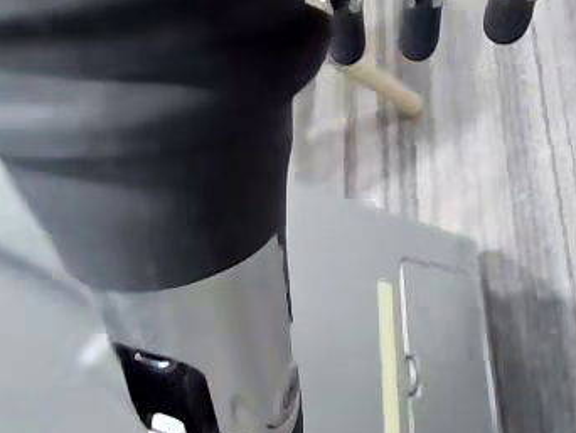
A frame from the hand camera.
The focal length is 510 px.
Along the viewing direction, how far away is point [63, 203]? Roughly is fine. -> Approx. 64 mm
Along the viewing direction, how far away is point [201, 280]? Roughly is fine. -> Approx. 69 mm
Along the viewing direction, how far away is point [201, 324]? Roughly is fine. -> Approx. 73 mm
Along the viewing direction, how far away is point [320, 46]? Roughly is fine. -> Approx. 63 mm
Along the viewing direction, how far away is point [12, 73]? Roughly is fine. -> Approx. 57 mm
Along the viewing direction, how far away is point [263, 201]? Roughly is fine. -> Approx. 69 mm
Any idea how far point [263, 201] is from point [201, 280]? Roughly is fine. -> Approx. 13 mm
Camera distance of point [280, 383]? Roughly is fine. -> Approx. 87 mm
